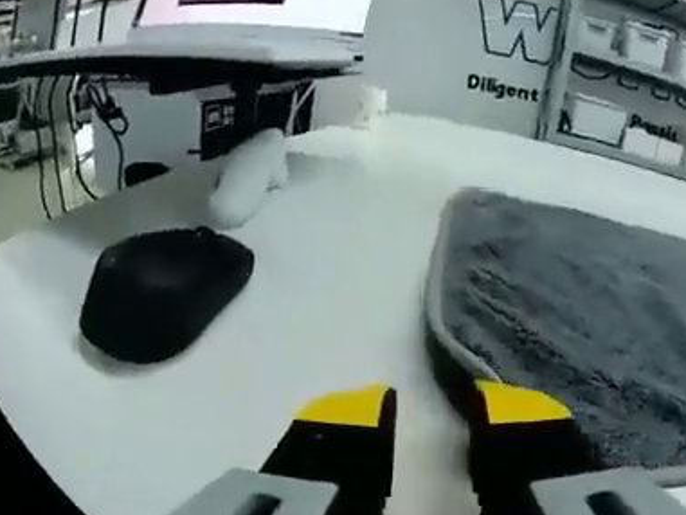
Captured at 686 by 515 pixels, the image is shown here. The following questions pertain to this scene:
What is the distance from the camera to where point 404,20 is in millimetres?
2091

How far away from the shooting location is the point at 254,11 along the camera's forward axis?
0.374 metres

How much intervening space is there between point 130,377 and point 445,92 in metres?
2.368

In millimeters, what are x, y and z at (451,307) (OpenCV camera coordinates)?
(50, 24, 172)

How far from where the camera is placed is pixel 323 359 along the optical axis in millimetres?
154

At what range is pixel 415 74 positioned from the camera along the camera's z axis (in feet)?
7.200

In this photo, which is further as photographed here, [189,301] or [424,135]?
[424,135]

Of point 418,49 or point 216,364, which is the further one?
point 418,49

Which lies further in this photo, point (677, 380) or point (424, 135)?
point (424, 135)

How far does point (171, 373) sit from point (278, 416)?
0.054 m

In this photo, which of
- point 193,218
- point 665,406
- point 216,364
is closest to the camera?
point 665,406

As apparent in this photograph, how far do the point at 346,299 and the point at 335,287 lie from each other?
0.045ft

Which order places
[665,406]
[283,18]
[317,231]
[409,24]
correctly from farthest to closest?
[409,24] > [283,18] > [317,231] > [665,406]

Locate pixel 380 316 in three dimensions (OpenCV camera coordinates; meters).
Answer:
(0.017, 0.028, 0.178)

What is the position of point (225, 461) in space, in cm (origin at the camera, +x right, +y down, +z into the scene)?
(-4.2, 6.7, 11.0)

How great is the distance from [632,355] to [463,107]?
90.03 inches

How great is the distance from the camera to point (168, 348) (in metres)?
0.152

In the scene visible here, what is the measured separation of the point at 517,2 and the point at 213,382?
2.412 meters

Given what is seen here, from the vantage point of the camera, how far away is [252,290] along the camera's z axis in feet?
0.674

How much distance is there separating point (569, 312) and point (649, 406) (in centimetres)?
6.7

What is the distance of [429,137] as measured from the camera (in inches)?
22.75

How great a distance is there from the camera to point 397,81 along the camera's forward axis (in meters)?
2.263

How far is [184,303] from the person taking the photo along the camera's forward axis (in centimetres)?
16.0
